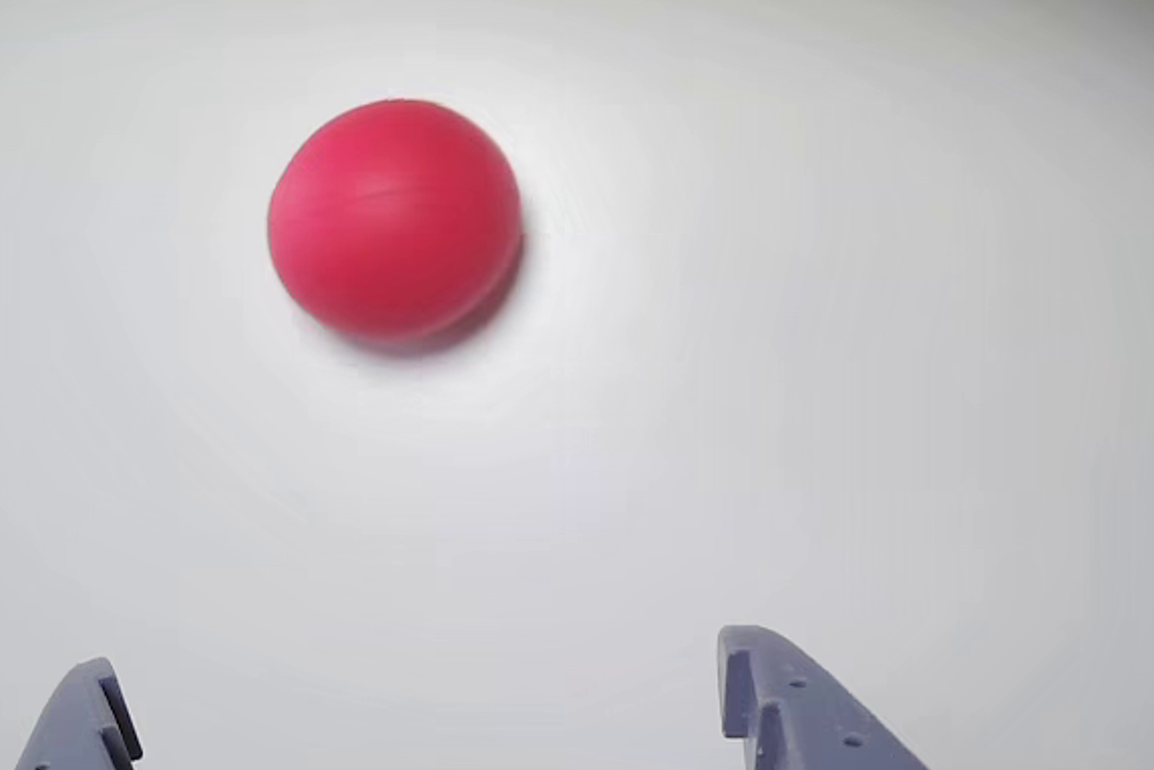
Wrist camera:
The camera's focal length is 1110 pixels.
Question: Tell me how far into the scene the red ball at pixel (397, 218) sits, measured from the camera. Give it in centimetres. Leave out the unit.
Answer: 22.4

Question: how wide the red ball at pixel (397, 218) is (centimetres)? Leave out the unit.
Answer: 5.8

